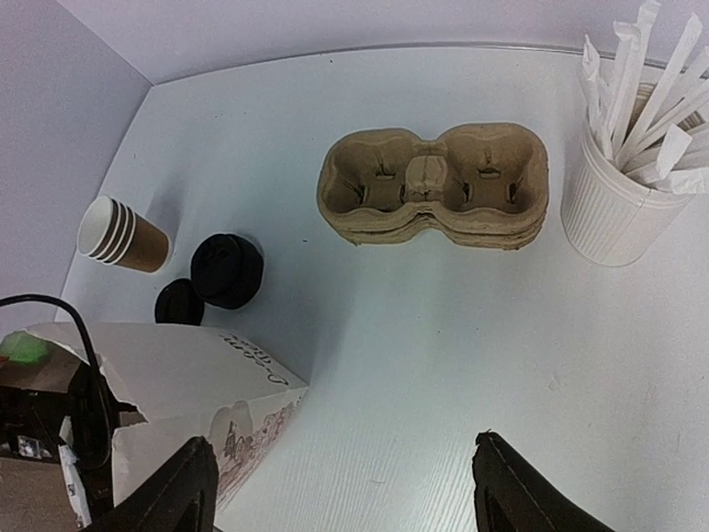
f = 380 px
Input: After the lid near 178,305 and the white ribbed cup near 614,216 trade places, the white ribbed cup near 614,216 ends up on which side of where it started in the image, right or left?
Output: Left
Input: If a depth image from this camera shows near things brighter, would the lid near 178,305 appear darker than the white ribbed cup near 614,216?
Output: Yes
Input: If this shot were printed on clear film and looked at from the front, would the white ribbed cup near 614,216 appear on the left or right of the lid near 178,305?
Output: Right
